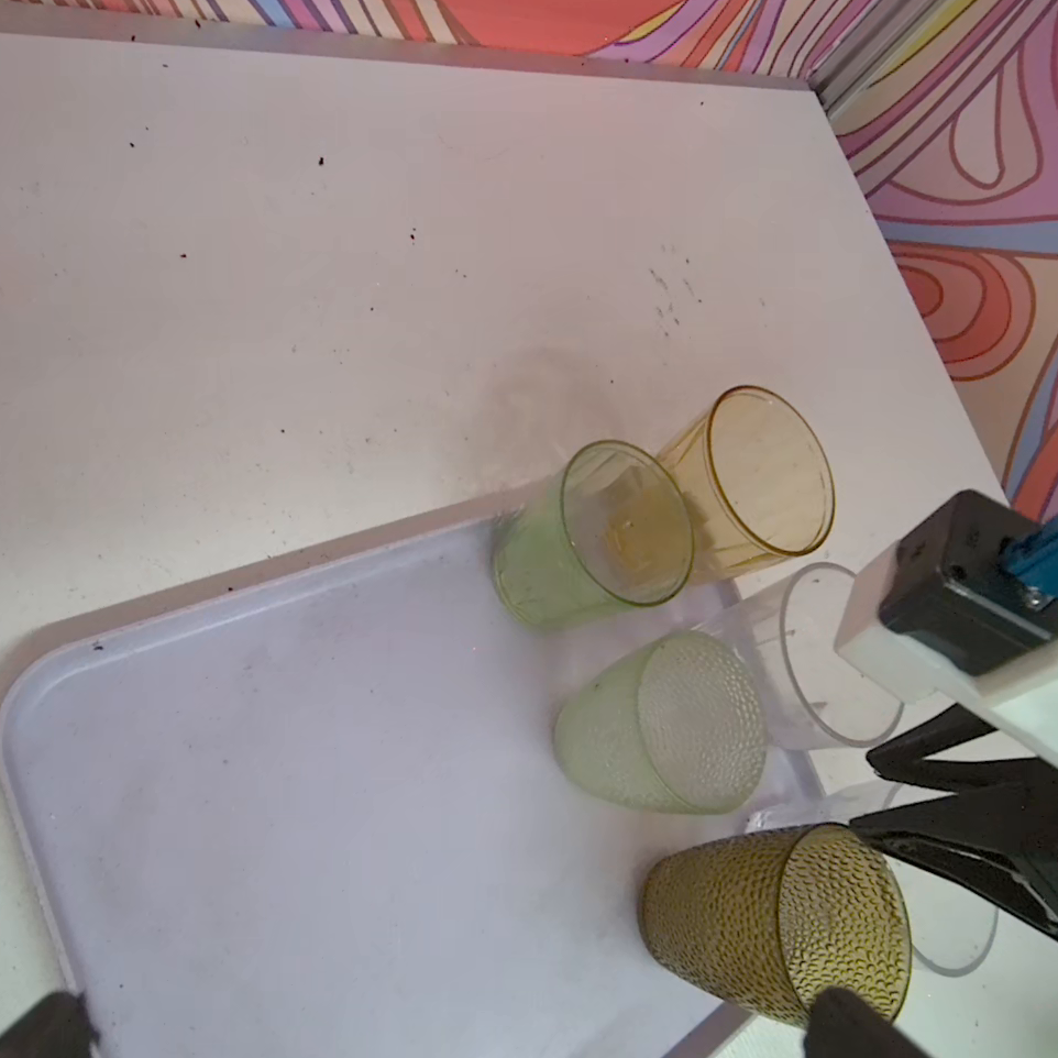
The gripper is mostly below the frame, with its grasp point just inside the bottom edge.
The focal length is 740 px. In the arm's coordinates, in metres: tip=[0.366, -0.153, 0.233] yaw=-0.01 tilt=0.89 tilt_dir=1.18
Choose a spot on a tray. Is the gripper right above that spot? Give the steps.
Tray: at (393, 1022)
Going straight down, the gripper lands at: (197, 946)
Offset right in the picture: about 0.081 m
Offset up in the picture: about -0.029 m
Picture right, in the arm's axes = (cos(yaw), sin(yaw)) = (cos(-0.01), sin(-0.01)) = (1.000, -0.010)
Picture up, in the arm's axes = (-sin(yaw), cos(yaw)) = (0.010, 1.000)
Move = offset right * picture right + offset up * picture up = 0.081 * (1.000, -0.010) + (-0.029) * (0.010, 1.000) = (0.081, -0.030) m
Goal = tip + move = (0.366, -0.153) + (0.081, -0.030) = (0.447, -0.183) m
Distance to move = sqrt(0.081^2 + (-0.030)^2) = 0.086 m
Lined up (within 0.02 m)? 0.086 >= 0.02, so no
